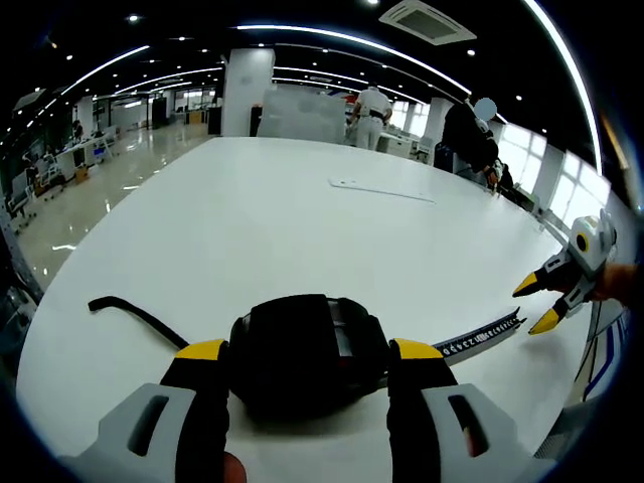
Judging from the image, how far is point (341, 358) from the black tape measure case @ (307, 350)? ~13 millimeters.
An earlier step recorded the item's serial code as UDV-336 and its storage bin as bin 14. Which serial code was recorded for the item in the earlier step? UDV-336
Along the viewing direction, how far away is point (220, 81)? ~3287 millimeters.
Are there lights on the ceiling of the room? Yes, the dark ceiling has several bright strip lights.
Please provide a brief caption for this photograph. A gripper with yellow-tipped fingers holds a black object over a white table in a large office space.
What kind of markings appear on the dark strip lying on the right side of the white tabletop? White numbers and graduation lines
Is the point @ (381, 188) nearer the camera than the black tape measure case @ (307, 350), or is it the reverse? The black tape measure case.
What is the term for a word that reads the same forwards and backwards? Such a word is called a palindrome.
